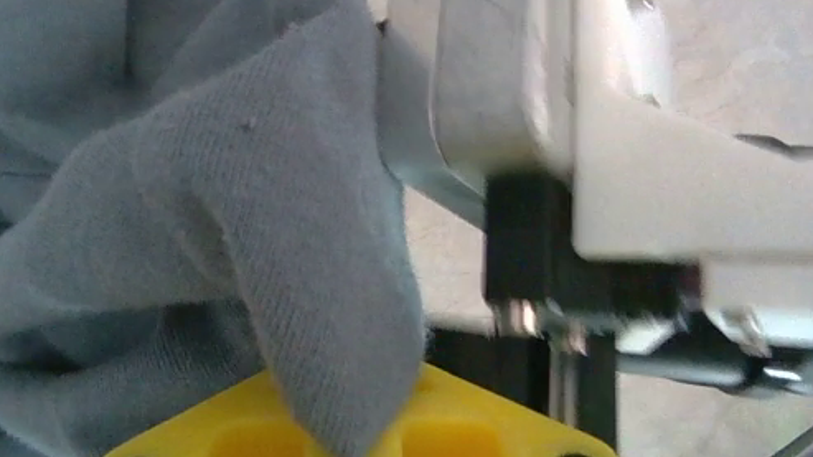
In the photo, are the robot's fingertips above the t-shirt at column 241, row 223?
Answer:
no
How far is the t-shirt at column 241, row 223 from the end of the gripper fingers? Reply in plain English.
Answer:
roughly 3.9 centimetres
